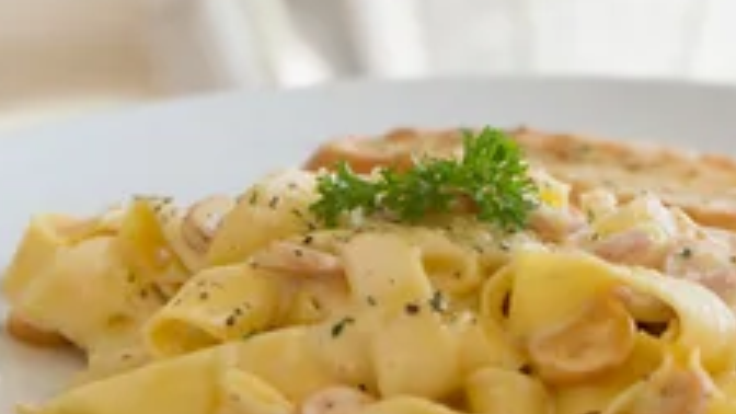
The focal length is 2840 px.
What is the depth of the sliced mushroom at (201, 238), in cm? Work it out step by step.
Edges: (218, 195), (191, 272)
True size ≈ 2.4 cm
Size in the image = √((218 − 191)² + (272 − 195)²) = 82 px
Distance from the camera = focal length × true size / size in the image = 2840 × 2.4 / 82 = 83.1 cm
